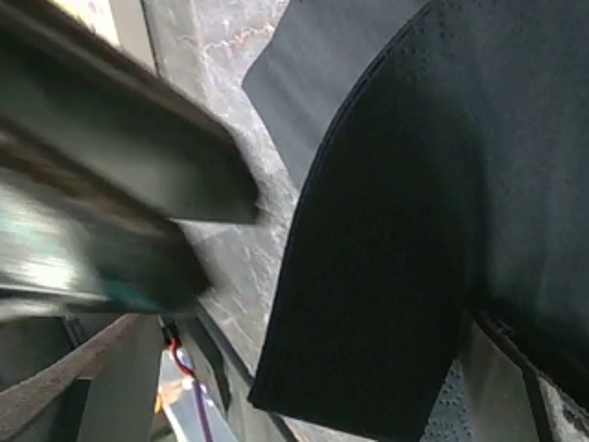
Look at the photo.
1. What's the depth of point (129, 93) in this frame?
It's roughly 0.093 metres from the lens.
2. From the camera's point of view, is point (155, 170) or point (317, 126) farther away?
Probably point (317, 126).
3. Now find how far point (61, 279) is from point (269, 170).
Just about 0.149 metres.
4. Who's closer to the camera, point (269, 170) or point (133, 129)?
Closer: point (133, 129)
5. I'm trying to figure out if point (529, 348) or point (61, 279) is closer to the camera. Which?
Closer: point (61, 279)
